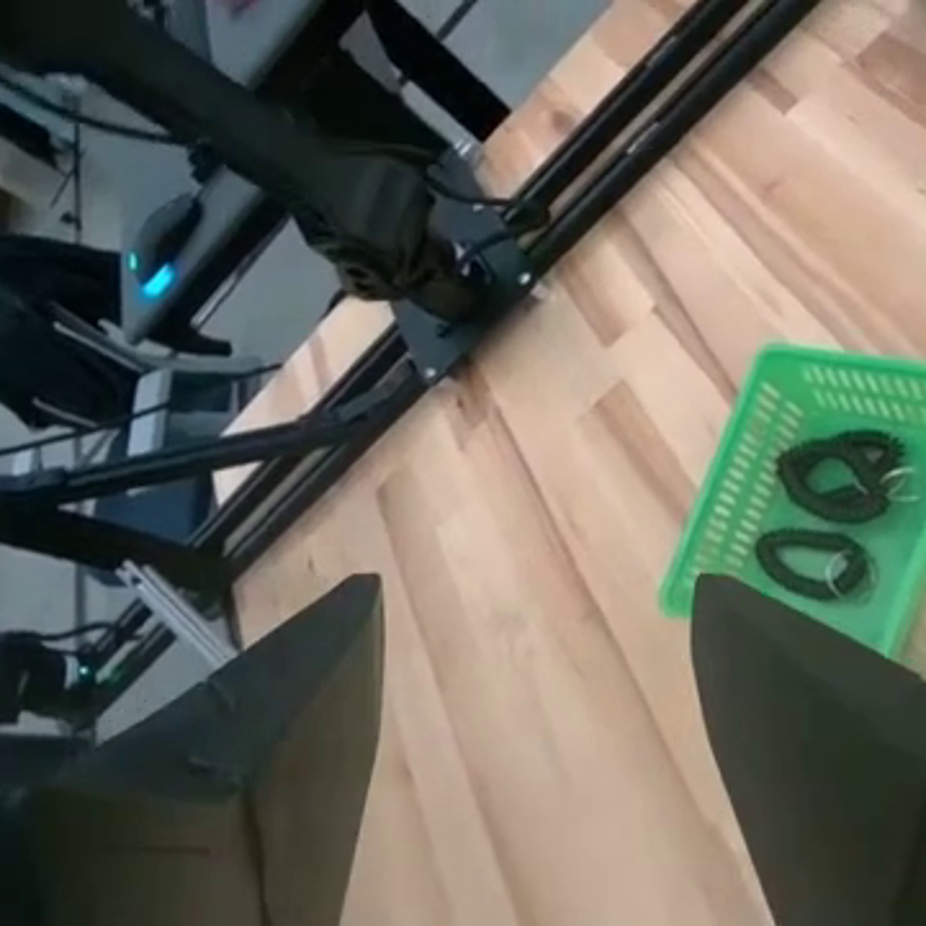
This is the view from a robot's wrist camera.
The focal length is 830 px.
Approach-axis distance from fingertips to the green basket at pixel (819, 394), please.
Estimated 33.7cm.
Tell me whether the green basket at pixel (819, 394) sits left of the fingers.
No
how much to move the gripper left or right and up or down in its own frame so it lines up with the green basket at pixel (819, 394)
Move 17.9cm right and 6.5cm down.
